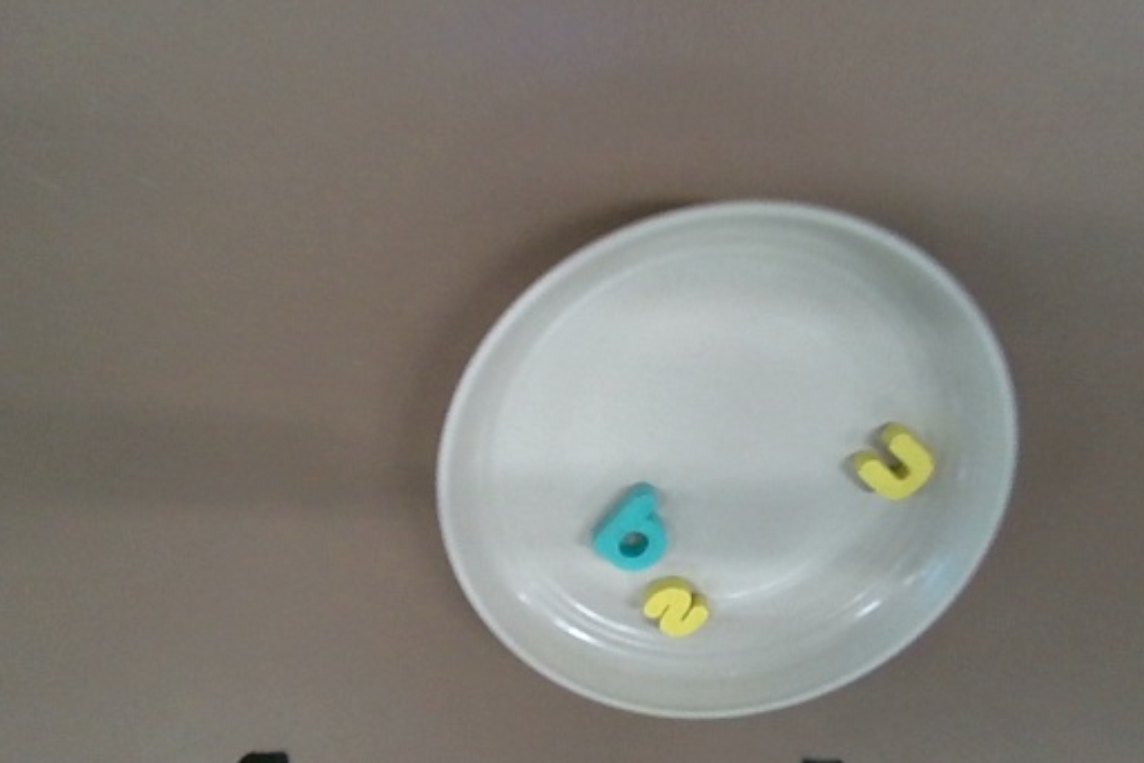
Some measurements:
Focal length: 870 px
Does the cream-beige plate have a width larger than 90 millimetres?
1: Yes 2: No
1: Yes

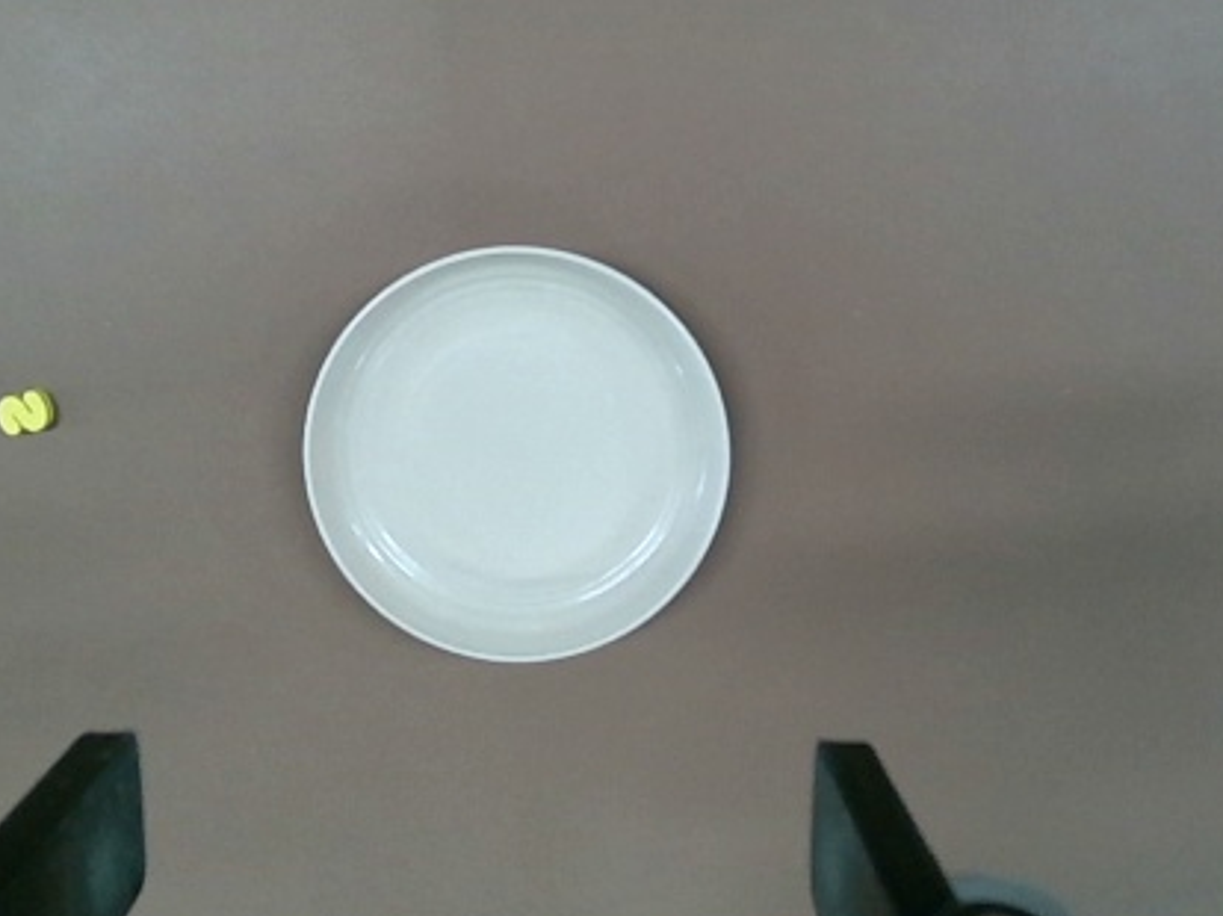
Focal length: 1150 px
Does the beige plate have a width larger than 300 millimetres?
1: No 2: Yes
1: No

